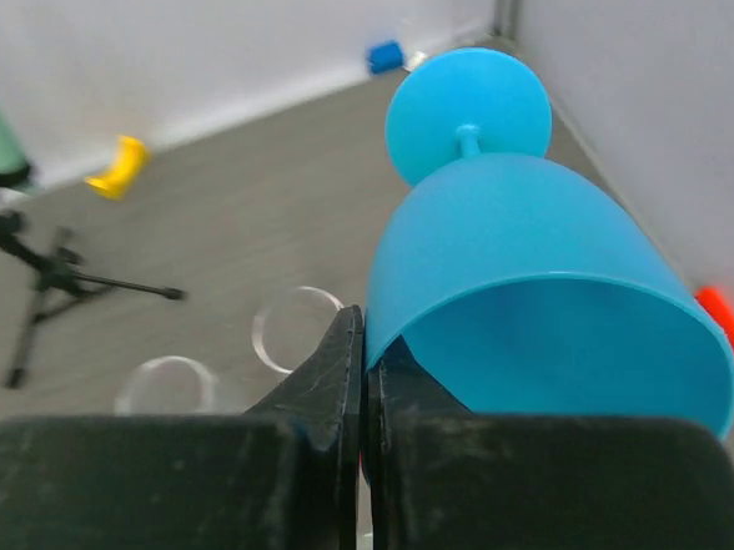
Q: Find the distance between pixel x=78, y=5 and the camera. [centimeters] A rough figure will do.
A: About 53 centimetres
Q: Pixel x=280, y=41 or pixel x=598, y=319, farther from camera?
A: Pixel x=280, y=41
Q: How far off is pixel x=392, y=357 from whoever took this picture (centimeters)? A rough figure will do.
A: About 11 centimetres
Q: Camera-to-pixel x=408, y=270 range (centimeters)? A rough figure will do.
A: About 11 centimetres
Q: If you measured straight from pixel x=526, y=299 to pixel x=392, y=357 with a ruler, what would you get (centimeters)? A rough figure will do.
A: About 6 centimetres
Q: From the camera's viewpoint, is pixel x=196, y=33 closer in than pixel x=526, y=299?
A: No
